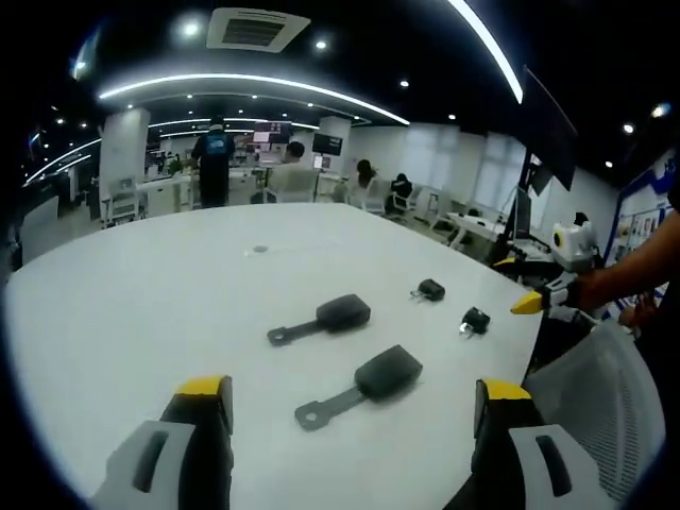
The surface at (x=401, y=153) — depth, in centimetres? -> 561 cm or so.
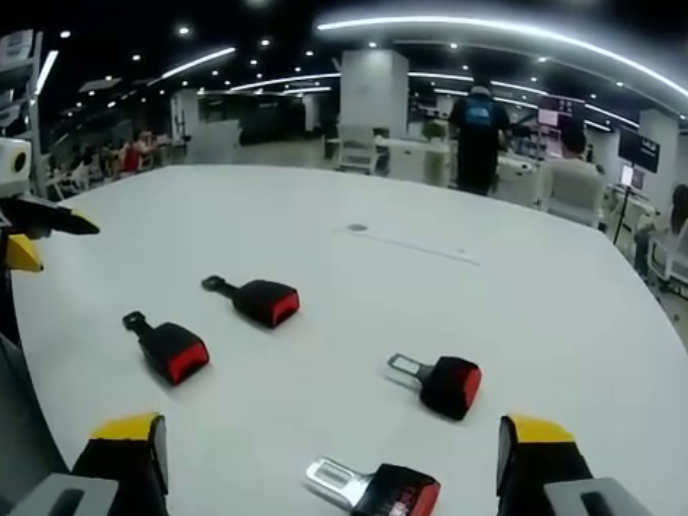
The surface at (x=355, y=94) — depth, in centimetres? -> 479 cm or so.
